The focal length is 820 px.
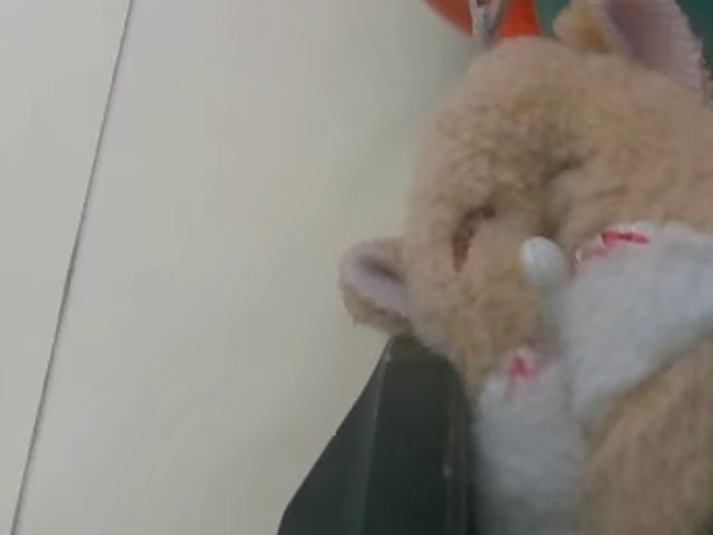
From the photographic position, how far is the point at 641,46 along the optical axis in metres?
0.089

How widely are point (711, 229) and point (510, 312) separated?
2.0cm

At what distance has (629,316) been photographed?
0.223 feet

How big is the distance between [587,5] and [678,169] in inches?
0.98

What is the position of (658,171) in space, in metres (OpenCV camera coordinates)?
(0.029, -0.009, 0.076)

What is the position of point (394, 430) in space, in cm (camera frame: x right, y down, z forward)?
(0.3, 1.3, 6.4)

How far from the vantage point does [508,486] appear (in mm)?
67

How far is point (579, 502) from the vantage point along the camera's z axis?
0.065 metres

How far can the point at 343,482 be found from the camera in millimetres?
63

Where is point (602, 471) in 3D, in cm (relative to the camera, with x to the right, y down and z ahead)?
(2.0, 1.7, 6.4)

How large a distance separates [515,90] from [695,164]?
0.020 m

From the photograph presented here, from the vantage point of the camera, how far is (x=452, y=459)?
0.204ft

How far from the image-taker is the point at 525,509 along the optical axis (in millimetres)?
66

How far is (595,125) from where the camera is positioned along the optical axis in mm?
81

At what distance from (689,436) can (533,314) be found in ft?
0.057

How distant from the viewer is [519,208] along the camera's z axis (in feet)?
0.267
